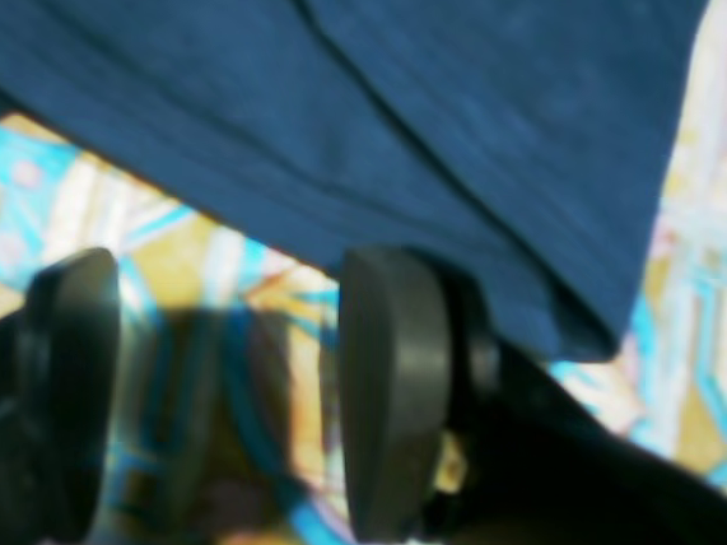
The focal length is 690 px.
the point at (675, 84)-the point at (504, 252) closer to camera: the point at (504, 252)
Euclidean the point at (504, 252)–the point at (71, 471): 10 cm
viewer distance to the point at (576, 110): 16 cm
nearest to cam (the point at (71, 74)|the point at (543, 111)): the point at (71, 74)
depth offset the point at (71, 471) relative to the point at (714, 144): -9 cm
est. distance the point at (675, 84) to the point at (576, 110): 3 cm
